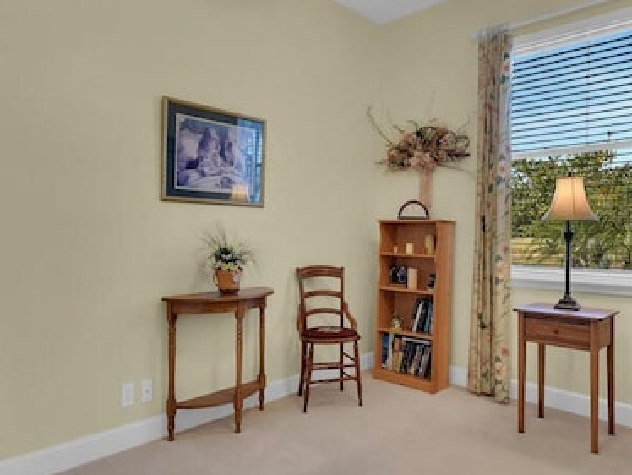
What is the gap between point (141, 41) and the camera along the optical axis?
9.27ft

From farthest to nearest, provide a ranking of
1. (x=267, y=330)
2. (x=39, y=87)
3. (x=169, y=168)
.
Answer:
1. (x=267, y=330)
2. (x=169, y=168)
3. (x=39, y=87)

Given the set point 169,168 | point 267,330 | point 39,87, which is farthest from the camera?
point 267,330

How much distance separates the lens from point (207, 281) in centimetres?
315

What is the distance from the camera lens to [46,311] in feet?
8.21

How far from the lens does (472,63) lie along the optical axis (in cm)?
368

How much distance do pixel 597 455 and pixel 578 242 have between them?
1.36 meters

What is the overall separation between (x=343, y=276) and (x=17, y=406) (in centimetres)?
227

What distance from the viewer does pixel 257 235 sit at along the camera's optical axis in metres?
3.43

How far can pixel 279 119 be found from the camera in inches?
140

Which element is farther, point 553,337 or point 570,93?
point 570,93

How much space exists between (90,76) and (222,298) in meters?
1.37

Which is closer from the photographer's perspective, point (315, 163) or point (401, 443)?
point (401, 443)

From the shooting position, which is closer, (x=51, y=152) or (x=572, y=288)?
(x=51, y=152)

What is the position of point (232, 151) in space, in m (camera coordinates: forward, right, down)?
(3.25, -0.54, -0.57)

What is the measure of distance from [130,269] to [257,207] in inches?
38.0

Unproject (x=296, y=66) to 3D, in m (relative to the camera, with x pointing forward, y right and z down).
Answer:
(3.66, -0.13, -1.28)

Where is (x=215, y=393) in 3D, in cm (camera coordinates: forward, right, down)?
(308, -61, 96)

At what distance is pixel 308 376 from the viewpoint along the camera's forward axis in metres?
3.31

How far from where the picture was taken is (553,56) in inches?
132

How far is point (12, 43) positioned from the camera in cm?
239

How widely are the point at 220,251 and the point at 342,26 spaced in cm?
222

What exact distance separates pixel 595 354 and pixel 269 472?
1835mm
